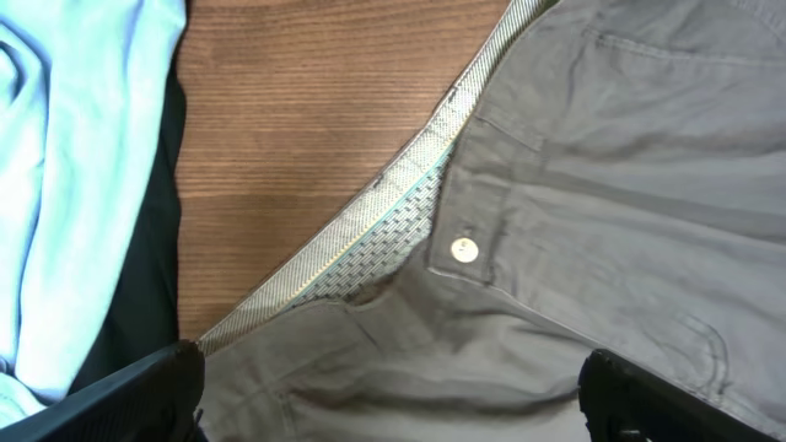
- What's the approach-axis offset to the grey cloth at (615, 190) from the fingertips in centimetres? Leave out the unit.
= 17.4
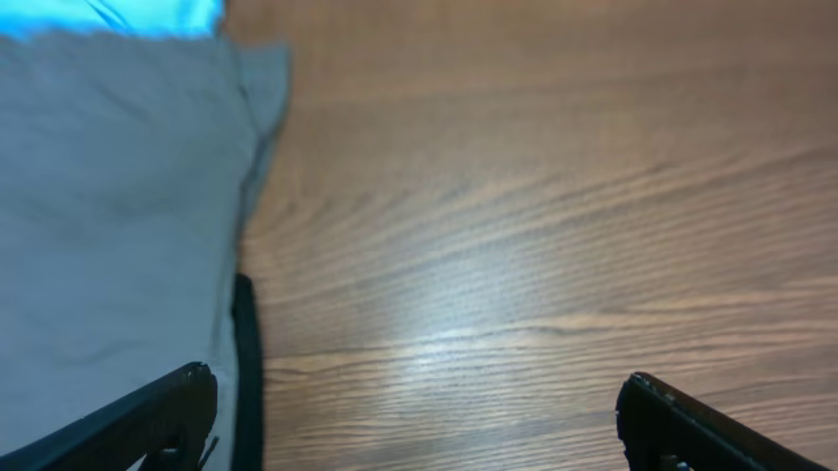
- What's the approach-axis offset to the grey cloth at (140, 118) from the fingertips in centimetres? Leave out the unit.
= 25.2
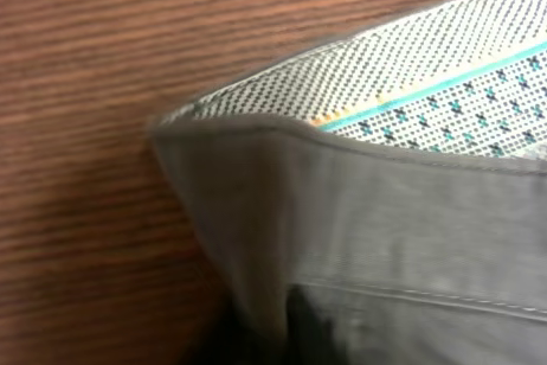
- What's the approach-axis offset to the grey cloth at (465, 258) from the fingertips in centimetres? Leave out the unit.
= 0.8
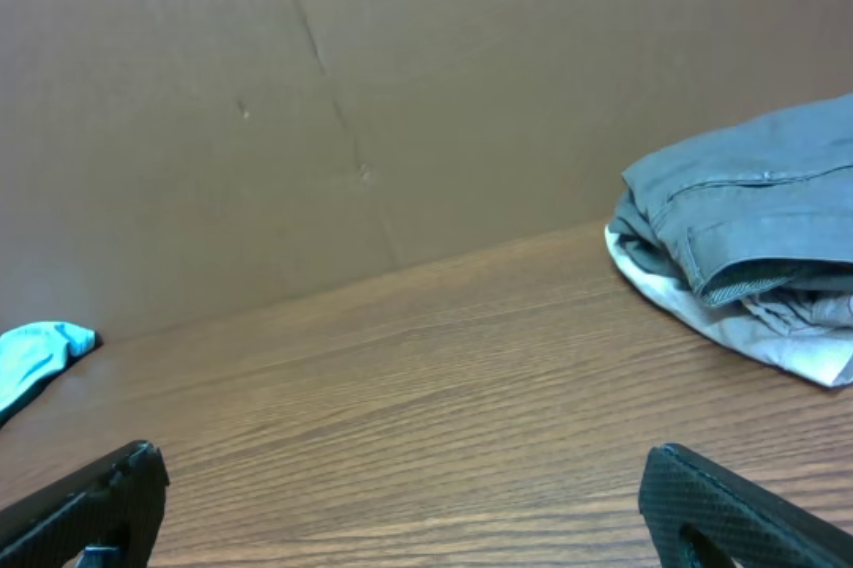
- What's the approach-axis offset to the grey cloth at (766, 205) from the fingertips in centimetres? Leave out the unit.
= 24.2
